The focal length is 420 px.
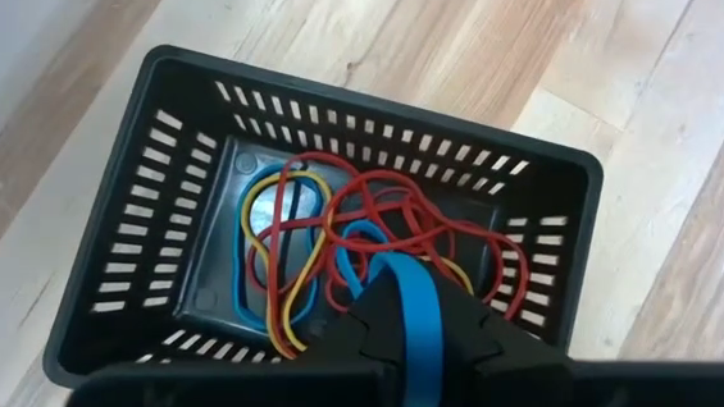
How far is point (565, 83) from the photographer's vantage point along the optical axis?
191 millimetres

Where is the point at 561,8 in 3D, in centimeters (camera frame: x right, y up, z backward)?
(9.6, 9.3, -19.5)

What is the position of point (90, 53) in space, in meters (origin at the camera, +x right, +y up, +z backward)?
(-0.129, 0.071, -0.198)

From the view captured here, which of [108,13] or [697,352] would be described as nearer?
[697,352]

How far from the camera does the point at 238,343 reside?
0.567ft

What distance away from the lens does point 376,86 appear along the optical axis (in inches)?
7.59

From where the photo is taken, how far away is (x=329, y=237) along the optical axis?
167 millimetres

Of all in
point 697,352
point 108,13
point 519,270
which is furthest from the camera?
point 108,13

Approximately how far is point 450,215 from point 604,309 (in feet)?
0.261

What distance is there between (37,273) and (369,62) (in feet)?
0.584

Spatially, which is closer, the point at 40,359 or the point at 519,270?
the point at 519,270

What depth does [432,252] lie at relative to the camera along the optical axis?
172mm

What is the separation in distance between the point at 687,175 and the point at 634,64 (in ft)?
0.187

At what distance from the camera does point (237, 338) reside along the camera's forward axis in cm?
17.5

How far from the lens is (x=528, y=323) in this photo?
0.143m

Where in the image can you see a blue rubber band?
(413,335)

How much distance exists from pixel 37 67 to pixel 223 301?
14.3cm

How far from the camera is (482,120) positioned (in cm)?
19.0
